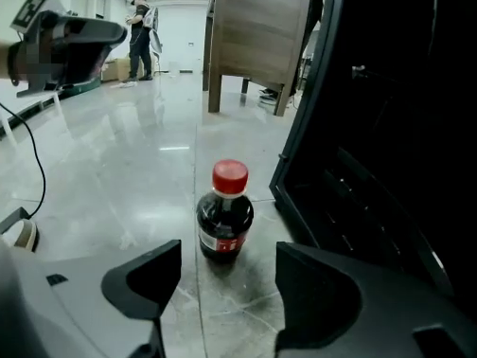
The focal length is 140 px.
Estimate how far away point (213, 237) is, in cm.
15.4
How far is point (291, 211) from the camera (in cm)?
24.6
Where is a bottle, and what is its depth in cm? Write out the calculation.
Pixel: (225, 212)
Edge pixels: (197, 211), (253, 211)
Span in the image = 253 - 197 = 56 px
True span ~ 6.4 cm
Depth = focal length * true span / span in the image = 140 * 6.4 / 56 = 16.0 cm
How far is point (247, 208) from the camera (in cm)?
15.9
